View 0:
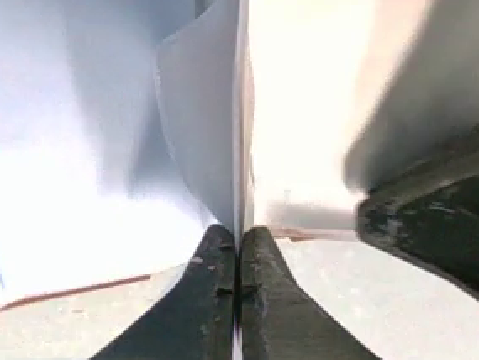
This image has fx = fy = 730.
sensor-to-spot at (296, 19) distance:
16 centimeters.
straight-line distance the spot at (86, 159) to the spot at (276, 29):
6 centimeters.
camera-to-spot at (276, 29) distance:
17 centimeters.
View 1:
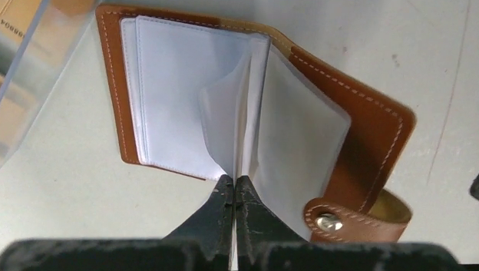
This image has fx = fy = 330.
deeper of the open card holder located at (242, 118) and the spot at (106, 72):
The spot at (106, 72).
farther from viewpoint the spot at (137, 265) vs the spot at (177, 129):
The spot at (177, 129).
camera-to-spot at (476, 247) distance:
24 centimeters.
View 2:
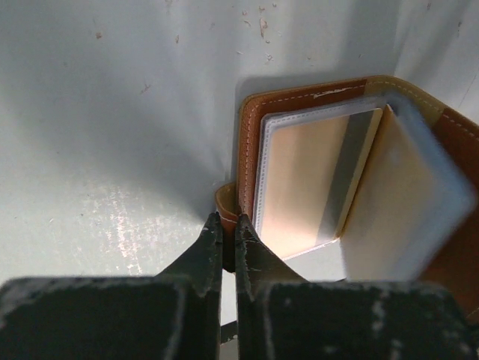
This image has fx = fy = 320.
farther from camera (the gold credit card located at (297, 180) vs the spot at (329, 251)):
The spot at (329, 251).
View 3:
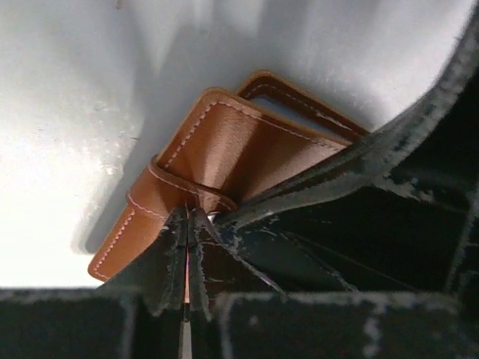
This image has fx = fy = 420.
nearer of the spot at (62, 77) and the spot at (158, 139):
The spot at (62, 77).
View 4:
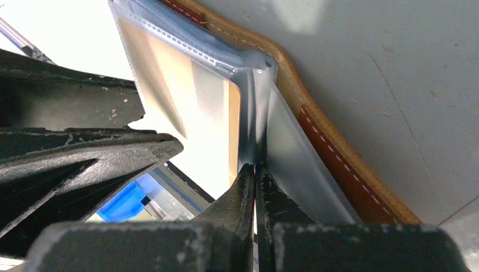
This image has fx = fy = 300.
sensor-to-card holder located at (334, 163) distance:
9 centimeters.
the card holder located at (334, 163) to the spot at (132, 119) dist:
11 centimeters.
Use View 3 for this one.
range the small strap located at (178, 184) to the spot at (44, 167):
5 centimeters.
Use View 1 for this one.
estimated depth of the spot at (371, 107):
11 centimeters.
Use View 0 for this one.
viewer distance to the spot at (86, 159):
18 centimeters.
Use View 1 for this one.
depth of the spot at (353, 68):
17 centimeters.
